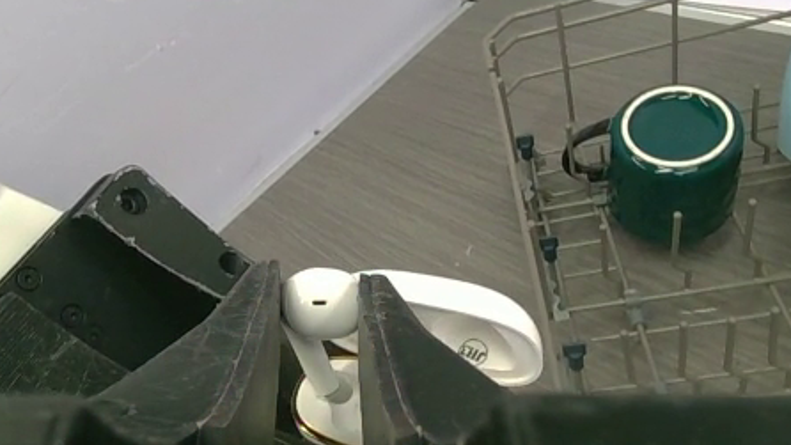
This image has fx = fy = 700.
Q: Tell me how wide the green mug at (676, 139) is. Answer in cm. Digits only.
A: 11.0
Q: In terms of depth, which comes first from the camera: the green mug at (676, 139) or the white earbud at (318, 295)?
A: white earbud
